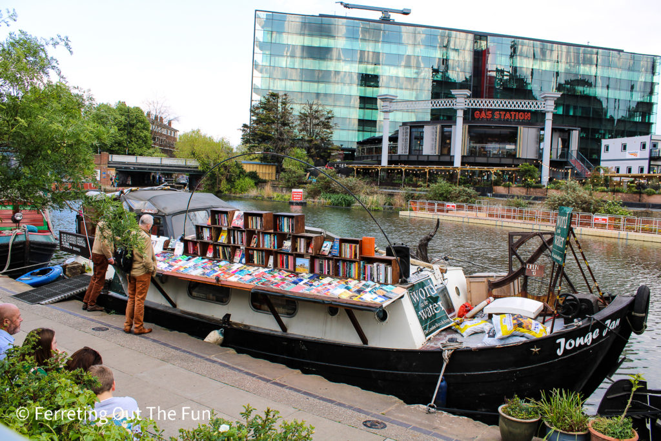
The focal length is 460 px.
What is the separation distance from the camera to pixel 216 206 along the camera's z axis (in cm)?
1345

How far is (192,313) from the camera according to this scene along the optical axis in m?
10.3

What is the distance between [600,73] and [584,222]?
5864 cm

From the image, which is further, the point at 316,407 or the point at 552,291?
the point at 552,291

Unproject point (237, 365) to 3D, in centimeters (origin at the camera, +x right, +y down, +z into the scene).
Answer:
(-160, 250, 797)

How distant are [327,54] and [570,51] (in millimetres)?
41055

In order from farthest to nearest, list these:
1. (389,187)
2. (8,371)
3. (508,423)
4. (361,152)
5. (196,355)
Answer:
(361,152) → (389,187) → (196,355) → (508,423) → (8,371)

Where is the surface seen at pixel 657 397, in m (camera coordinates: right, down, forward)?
(4.22, 2.28, 5.98)

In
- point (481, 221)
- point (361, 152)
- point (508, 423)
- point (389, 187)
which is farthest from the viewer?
point (361, 152)

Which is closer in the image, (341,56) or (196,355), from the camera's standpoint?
(196,355)

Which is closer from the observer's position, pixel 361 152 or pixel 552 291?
pixel 552 291

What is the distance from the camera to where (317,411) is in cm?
604

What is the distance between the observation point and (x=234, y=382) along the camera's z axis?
6.88 metres

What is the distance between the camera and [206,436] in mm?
3537

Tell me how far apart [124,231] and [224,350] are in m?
3.40

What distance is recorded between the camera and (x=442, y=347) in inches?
287

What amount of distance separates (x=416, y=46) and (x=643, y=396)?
245ft

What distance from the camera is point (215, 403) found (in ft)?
19.8

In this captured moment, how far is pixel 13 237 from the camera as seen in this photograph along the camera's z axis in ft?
50.4

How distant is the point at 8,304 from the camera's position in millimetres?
5371

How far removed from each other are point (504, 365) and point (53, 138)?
6.99 meters

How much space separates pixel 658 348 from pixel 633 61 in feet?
282

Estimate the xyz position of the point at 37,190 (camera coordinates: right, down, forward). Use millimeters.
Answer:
(-3695, -382, 5836)
